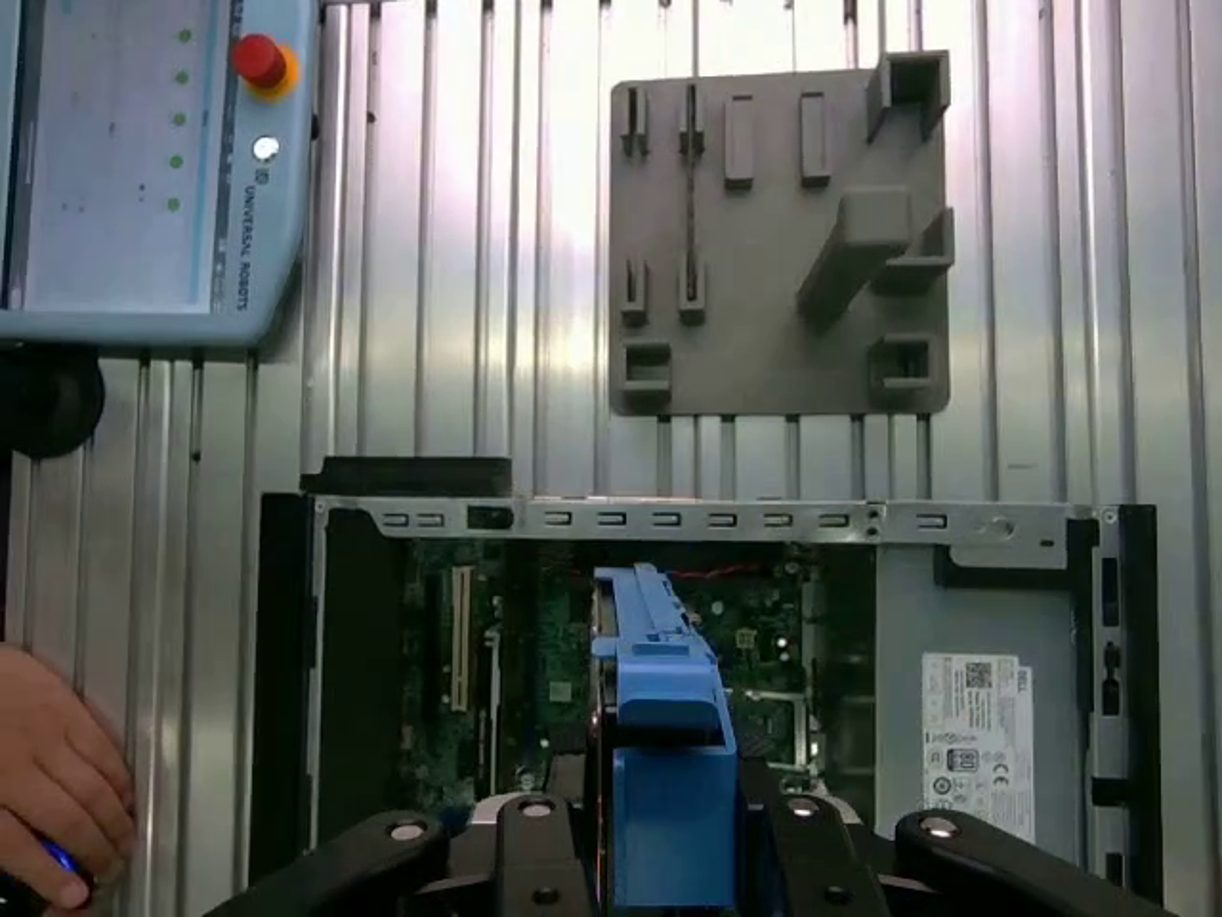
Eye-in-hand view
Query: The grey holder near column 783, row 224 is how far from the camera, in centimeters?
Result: Its depth is about 47.3 centimeters.
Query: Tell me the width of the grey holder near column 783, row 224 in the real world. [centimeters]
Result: Roughly 20.3 centimeters.
